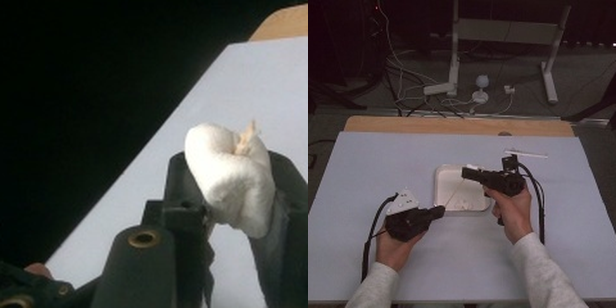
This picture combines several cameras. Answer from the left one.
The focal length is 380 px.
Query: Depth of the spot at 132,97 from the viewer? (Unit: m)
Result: The spot at 132,97 sits about 1.152 metres away.
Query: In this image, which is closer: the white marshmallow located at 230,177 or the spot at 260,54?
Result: The nearer one is the white marshmallow located at 230,177.
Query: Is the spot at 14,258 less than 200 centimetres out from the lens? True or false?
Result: true
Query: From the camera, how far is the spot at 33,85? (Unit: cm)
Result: Somewhere near 104.5 centimetres.
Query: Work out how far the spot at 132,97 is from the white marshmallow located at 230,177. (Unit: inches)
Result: Roughly 42.9 inches in a straight line.
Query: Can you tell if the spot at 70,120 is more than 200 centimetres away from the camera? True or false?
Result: false
